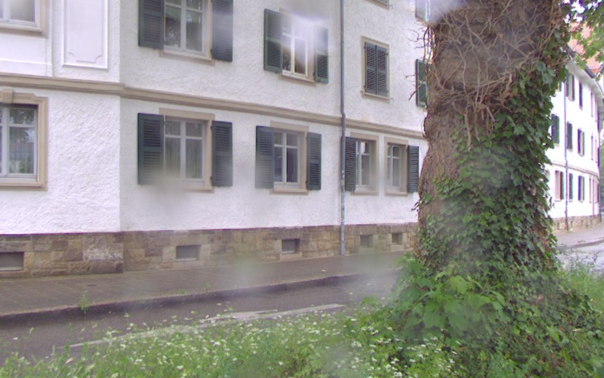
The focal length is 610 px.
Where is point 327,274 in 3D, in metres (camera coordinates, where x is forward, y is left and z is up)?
(12.98, -0.52, -1.74)

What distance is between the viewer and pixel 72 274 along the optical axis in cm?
1184

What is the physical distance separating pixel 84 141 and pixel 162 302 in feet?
13.7

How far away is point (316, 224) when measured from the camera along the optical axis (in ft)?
55.7

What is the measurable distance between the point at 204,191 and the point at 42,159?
391 centimetres

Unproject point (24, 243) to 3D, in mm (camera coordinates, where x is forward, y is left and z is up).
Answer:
(11412, 5436, -1036)

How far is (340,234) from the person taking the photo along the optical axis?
17.8 m

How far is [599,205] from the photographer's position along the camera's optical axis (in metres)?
47.4

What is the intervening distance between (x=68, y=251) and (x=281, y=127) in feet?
22.0

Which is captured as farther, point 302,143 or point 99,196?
point 302,143

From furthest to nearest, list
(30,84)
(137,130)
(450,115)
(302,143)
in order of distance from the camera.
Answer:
1. (302,143)
2. (137,130)
3. (30,84)
4. (450,115)

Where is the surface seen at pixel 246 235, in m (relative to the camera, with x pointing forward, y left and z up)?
(15.00, 1.40, -1.11)

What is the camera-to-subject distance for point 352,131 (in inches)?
725

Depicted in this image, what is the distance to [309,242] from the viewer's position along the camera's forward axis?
54.8ft

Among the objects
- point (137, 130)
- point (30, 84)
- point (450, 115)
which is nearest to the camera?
point (450, 115)

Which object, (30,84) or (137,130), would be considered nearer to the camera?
(30,84)

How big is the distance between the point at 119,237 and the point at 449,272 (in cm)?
897

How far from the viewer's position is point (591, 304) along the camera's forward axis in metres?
6.88

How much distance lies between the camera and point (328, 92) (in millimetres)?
17566

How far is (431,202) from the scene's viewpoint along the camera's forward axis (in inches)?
202

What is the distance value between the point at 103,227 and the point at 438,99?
897 centimetres

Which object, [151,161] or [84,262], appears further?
[151,161]

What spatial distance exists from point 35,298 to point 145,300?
173 centimetres
